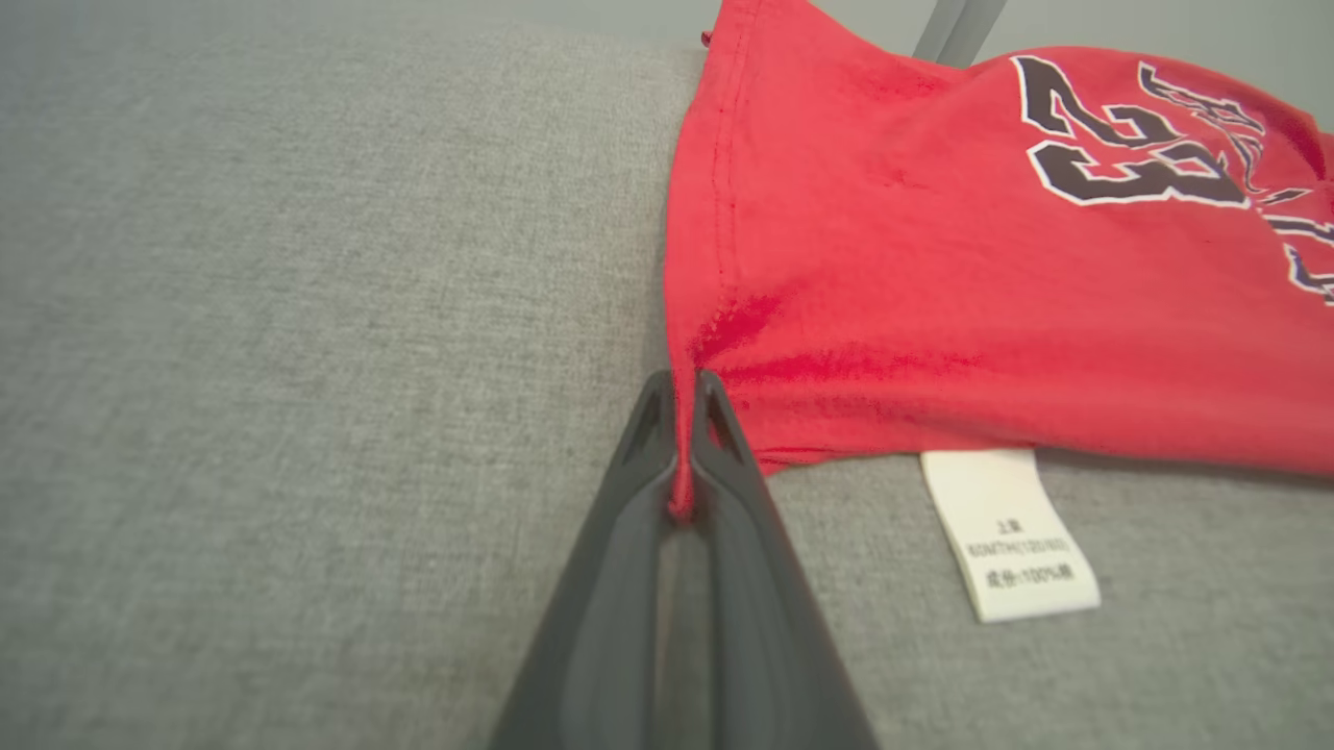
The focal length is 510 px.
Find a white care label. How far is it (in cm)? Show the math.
Location: (1010, 530)
Opposite edges: (981, 451), (1043, 616)
Span in pixels = √((1043 − 981)² + (616 − 451)²) = 176 px
Physical span ≈ 3.2 cm
Distance from the camera = focal length × physical span / span in pixels = 510 × 3.2 / 176 = 9.3 cm
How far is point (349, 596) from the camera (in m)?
0.074
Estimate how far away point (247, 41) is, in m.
0.180
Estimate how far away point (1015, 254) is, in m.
0.153
